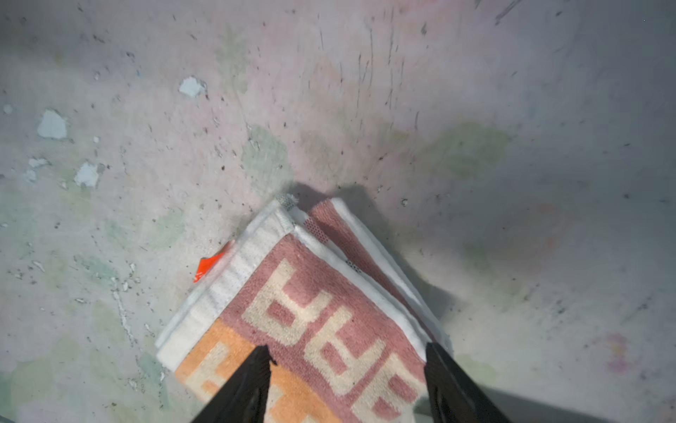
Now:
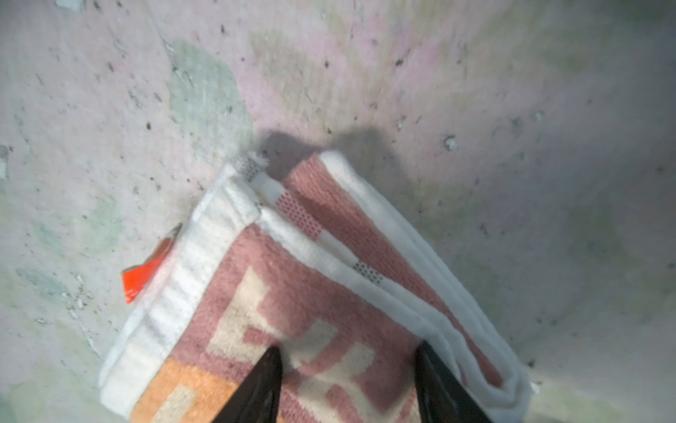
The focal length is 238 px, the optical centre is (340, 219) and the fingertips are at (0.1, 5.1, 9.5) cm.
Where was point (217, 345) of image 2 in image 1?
[249, 314]
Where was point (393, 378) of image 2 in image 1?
[364, 335]
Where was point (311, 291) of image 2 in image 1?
[320, 272]
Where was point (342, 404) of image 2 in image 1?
[332, 355]
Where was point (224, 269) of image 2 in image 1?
[268, 259]
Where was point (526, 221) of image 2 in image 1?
[443, 249]
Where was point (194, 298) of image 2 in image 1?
[244, 278]
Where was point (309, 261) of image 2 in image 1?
[320, 255]
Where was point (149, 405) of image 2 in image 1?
[196, 356]
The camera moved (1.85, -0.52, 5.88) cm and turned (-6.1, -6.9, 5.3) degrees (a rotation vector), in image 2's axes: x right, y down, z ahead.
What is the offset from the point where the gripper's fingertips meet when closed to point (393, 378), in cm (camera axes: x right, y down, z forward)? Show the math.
Match in image 1: (364, 335)
Lens distortion: small
Corrected for the turn = (364, 335) rotated by (6.1, 6.9, -5.3) degrees = (401, 303)
Disparity in y = 303 - 378 = -75 px
Pixels from centre = 303 - 219 = 84 px
Depth = (focal length * move down - pixels from centre * move ahead) / disparity = (238 * (-0.52) - 84 * 5.88) / (-75) = (-123.76 - 493.92) / (-75) = -617.68 / (-75) = 8.2 cm
Right of the camera: about 1.8 cm
Down from the camera: about 5.1 cm
From the fingertips = (right, down, depth) - fingertips = (1.8, 5.1, 8.2) - (0.1, 5.1, 9.5) = (1.7, 0.0, -1.3) cm
Would the fingertips close on that exact spot? yes
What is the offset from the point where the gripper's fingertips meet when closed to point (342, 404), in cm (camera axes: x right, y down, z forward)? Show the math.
Match in image 1: (332, 355)
Lens distortion: small
Corrected for the turn = (332, 355) rotated by (6.1, 6.9, -5.3) degrees = (371, 323)
Disparity in y = 323 - 404 = -81 px
Pixels from centre = 323 - 219 = 104 px
Depth = (focal length * move down - pixels from centre * move ahead) / disparity = (238 * (-0.52) - 104 * 5.88) / (-81) = (-123.76 - 611.52) / (-81) = -735.28 / (-81) = 9.1 cm
Right of the camera: about 0.1 cm
Down from the camera: about 6.6 cm
From the fingertips = (right, down, depth) - fingertips = (0.1, 6.6, 9.1) - (0.1, 5.1, 9.5) = (0.0, 1.5, -0.4) cm
Would the fingertips close on that exact spot? maybe
